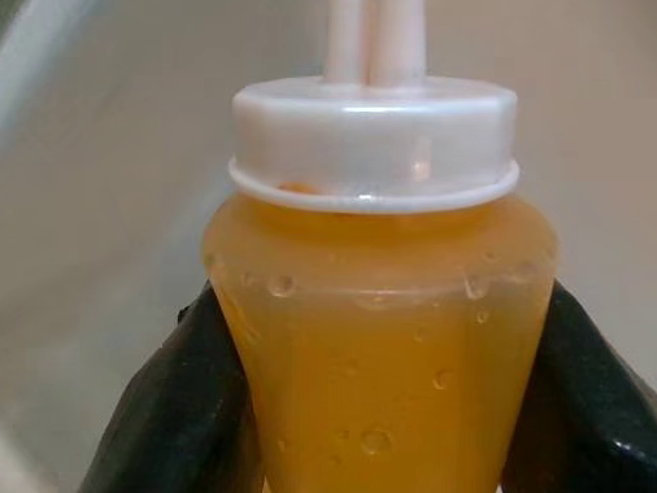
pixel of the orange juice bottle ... (375,310)
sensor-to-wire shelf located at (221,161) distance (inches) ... not in this picture
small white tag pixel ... not found
